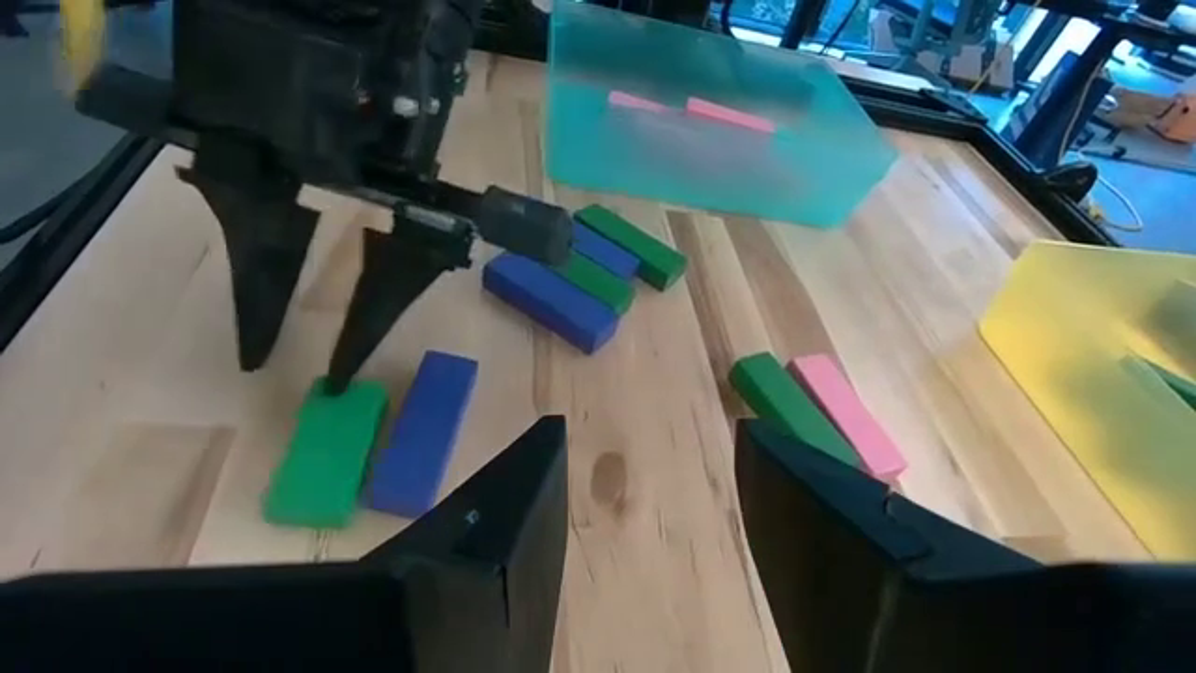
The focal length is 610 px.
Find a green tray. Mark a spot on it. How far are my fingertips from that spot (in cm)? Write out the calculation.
Where the fingertips would meet: pixel (668, 440), depth ~ 10.9 cm
Green tray: pixel (711, 139), depth ~ 40.5 cm
Forward = object depth - fingertip depth = 40.5 - 10.9 = 29.6 cm
Right of the fingertips ~ 5.7 cm
Down from the fingertips ~ -15.0 cm
Total distance = sqrt(forward**2 + right**2 + down**2) = sqrt(29.6**2 + 5.7**2 + (-15.0)**2) = 33.7 cm
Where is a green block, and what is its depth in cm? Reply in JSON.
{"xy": [329, 449], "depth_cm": 23.3}
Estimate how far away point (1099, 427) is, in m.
0.34
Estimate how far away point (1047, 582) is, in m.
0.04
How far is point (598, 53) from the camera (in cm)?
52.6
